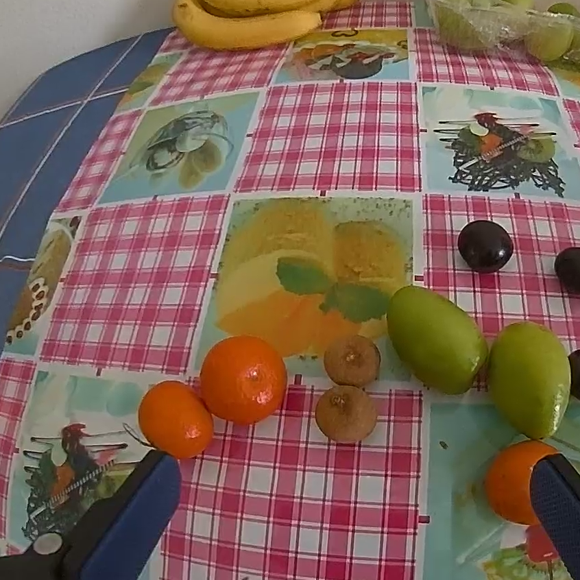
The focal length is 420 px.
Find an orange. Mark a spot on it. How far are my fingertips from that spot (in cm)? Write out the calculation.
Where the fingertips would meet: at (351, 440), depth ≈ 13.1 cm
Orange: at (243, 378), depth ≈ 17.2 cm
Forward = object depth − fingertip depth = 17.2 − 13.1 = 4.1 cm
Right of the fingertips ≈ -4.5 cm
Down from the fingertips ≈ -1.5 cm
Total distance = √(forward² + right² + down²) = √(4.1² + (-4.5)² + (-1.5)²) = 6.3 cm
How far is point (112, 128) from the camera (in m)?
0.313
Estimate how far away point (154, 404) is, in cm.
17.0
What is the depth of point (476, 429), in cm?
18.7
